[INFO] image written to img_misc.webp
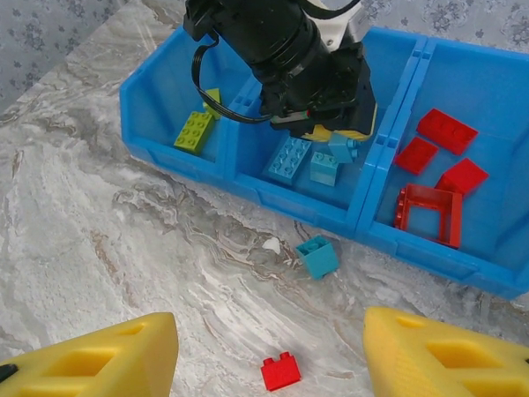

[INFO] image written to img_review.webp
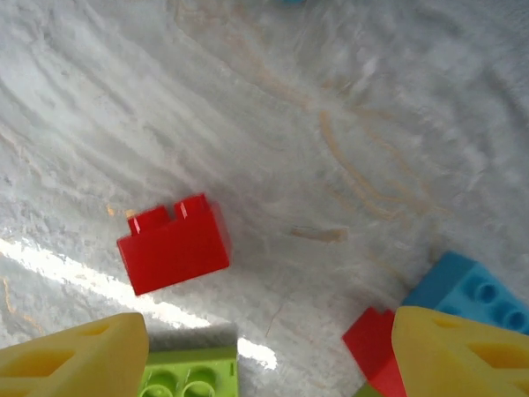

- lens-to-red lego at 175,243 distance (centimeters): 10.9
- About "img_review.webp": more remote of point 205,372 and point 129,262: point 205,372
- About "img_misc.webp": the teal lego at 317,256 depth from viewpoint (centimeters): 35.5
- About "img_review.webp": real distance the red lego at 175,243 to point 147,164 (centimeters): 4.2
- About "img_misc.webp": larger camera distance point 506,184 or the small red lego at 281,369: point 506,184
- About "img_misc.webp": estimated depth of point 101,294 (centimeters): 38.7
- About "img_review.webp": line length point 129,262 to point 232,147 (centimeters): 5.8
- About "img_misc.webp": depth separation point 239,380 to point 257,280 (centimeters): 5.0
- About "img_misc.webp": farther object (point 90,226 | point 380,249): point 90,226
